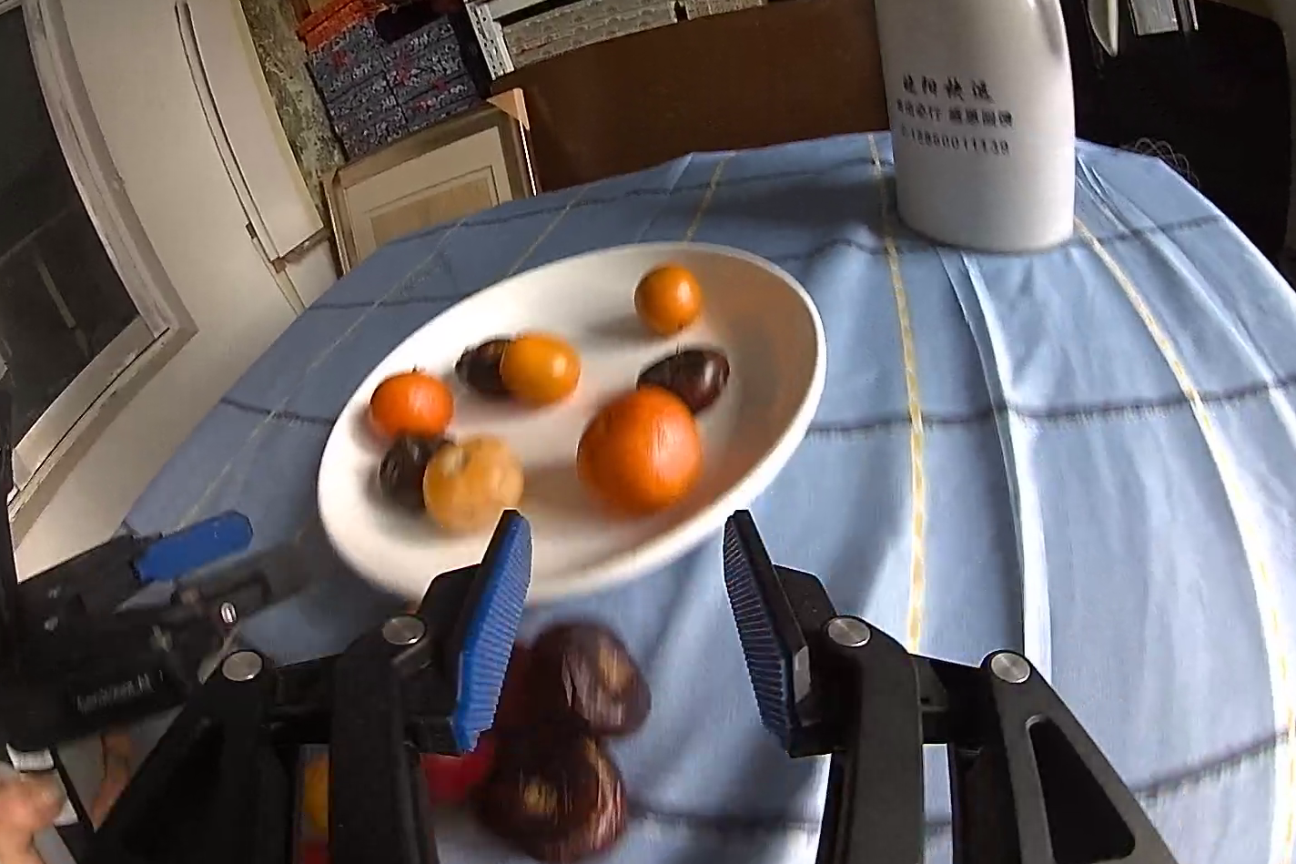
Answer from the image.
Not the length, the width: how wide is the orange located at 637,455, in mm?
Approximately 45 millimetres
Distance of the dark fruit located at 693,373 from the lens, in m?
Approximately 0.240 metres
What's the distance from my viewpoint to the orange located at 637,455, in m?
Approximately 0.192 metres
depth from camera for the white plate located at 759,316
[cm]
Approximately 28.1 centimetres
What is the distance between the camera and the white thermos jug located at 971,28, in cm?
Approximately 22.7 centimetres
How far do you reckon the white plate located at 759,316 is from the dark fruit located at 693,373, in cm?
Approximately 6.4 centimetres
